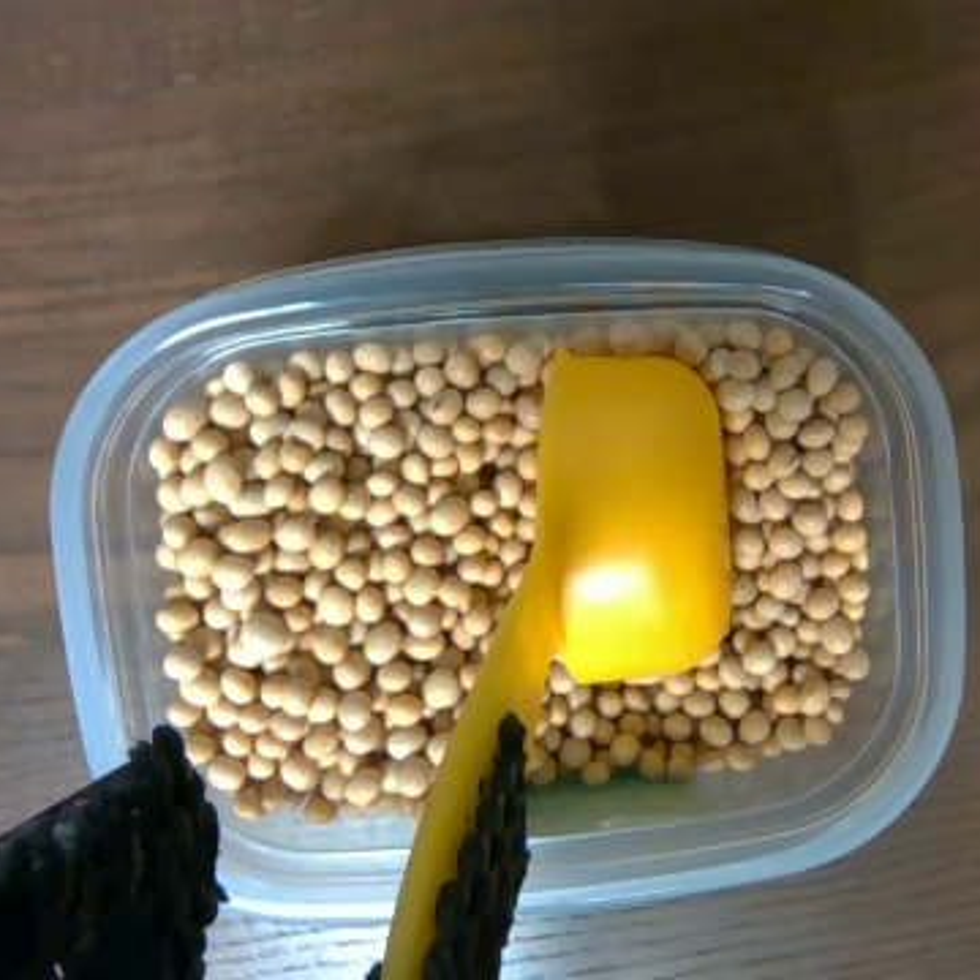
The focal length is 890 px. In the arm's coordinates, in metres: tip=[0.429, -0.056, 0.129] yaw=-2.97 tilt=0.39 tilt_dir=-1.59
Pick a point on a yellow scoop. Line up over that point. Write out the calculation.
Yellow scoop: at (622, 594)
Where the gripper would land: (598, 665)
Gap right in the image ≈ 0.004 m
Gap up in the image ≈ 0.013 m
Image right, in the arm's axes = (cos(yaw), sin(yaw)) = (cos(-2.97), sin(-2.97)) = (-0.985, -0.171)
Image up, in the arm's axes = (-sin(yaw), cos(yaw)) = (0.171, -0.985)
Move = gap right × image right + gap up × image up = 0.004 × (-0.985, -0.171) + 0.013 × (0.171, -0.985) = (-0.002, -0.013) m
Goal = tip + move = (0.429, -0.056) + (-0.002, -0.013) = (0.427, -0.069) m
Length of the move = √((-0.002)² + (-0.013)²) = 0.013 m
Lined up to begin with (within 0.02 m)? 0.013 < 0.02, so yes
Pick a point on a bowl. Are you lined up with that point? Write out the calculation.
Bowl: at (641, 842)
Where the gripper would land: (598, 665)
Gap right in the image ≈ 0.009 m
Gap up in the image ≈ -0.036 m
Image right, in the arm's axes = (cos(yaw), sin(yaw)) = (cos(-2.97), sin(-2.97)) = (-0.985, -0.171)
Image up, in the arm's axes = (-sin(yaw), cos(yaw)) = (0.171, -0.985)
Move = gap right × image right + gap up × image up = 0.009 × (-0.985, -0.171) + (-0.036) × (0.171, -0.985) = (-0.015, 0.034) m
Goal = tip + move = (0.429, -0.056) + (-0.015, 0.034) = (0.414, -0.022) m
Length of the move = √((-0.015)² + 0.034²) = 0.037 m
Lined up (within 0.02 m)? 0.037 ≥ 0.02, so no
